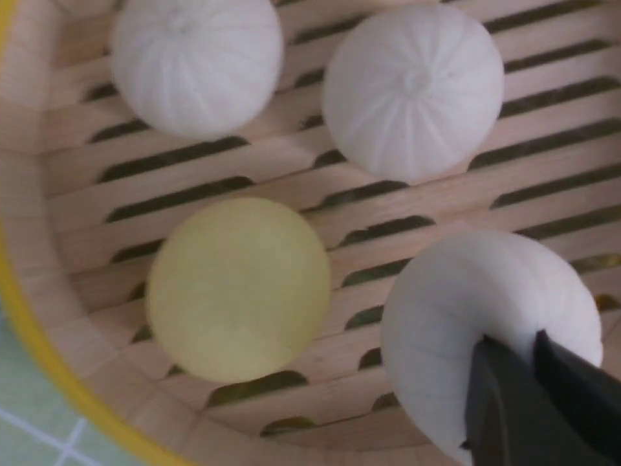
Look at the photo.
| held bun in view | yep |
| sensor-to-pixel (314, 442) distance | 19 cm |
| yellow bun pixel | (238, 287) |
| farther target (pixel (29, 200), pixel (572, 409)) | pixel (29, 200) |
